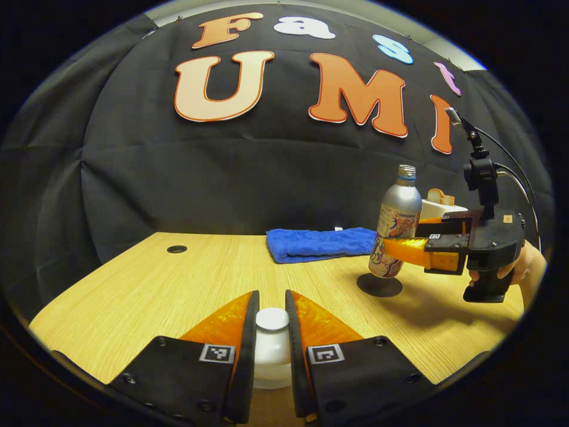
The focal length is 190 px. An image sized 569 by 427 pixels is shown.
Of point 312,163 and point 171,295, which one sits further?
point 312,163

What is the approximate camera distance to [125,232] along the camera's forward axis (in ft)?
1.582

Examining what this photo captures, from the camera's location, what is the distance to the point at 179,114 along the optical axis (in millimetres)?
436

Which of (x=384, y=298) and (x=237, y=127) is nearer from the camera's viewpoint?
(x=384, y=298)

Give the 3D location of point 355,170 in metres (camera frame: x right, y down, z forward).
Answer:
(0.224, -0.151, 0.548)

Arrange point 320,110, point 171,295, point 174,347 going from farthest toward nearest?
point 320,110, point 171,295, point 174,347

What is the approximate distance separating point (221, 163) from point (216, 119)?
0.511 ft

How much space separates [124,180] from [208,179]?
0.984ft

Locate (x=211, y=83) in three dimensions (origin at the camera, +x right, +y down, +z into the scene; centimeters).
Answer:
(-21.4, -46.2, 42.3)

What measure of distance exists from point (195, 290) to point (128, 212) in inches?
17.70

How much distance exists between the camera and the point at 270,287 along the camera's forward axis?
311 millimetres

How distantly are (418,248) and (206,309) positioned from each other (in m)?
0.303

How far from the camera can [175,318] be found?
7.63 inches

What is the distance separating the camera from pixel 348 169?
0.545 meters

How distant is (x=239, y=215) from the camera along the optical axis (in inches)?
22.61

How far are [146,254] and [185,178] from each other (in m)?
0.279

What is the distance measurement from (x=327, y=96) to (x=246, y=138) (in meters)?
0.286

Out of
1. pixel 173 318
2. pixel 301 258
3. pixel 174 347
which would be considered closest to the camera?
pixel 174 347

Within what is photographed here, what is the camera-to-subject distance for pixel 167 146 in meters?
0.460

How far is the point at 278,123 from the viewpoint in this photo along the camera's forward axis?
1.595 feet

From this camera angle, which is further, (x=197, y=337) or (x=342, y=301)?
(x=342, y=301)

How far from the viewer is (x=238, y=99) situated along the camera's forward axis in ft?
1.496

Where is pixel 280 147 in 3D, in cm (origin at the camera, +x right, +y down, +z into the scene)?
(-1.0, -21.2, 51.2)
